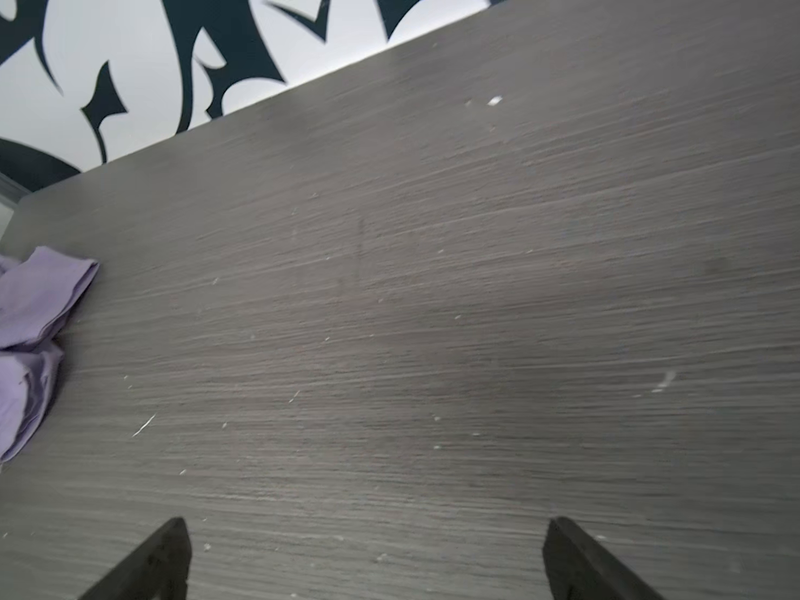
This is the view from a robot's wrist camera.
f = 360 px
(1) How far must you still advance to be level with the cloth at <6, 381>?
Options: 12 cm | 22 cm
Solution: 22 cm
(2) Sideways, where's the cloth at <6, 381> compared to the fingertips?
Options: left by 33 cm | right by 33 cm
Solution: left by 33 cm
